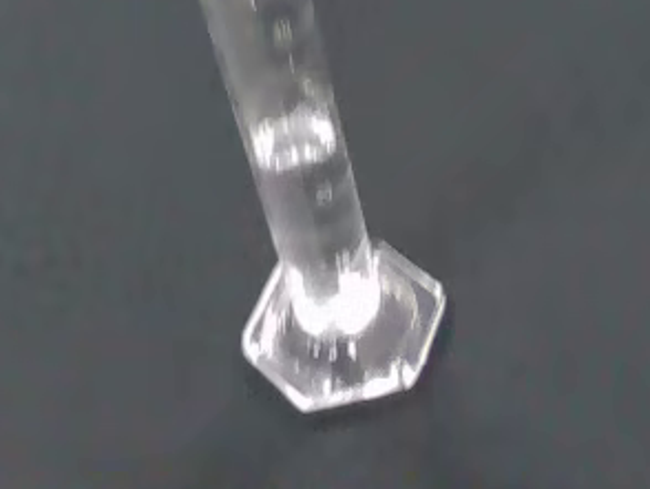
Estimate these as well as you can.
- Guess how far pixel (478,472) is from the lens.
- ~37.0 cm
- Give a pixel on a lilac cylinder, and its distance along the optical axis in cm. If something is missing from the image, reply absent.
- absent
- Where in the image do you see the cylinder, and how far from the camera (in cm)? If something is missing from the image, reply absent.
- (273,85), 33.3 cm
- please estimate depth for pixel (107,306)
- ~43.4 cm
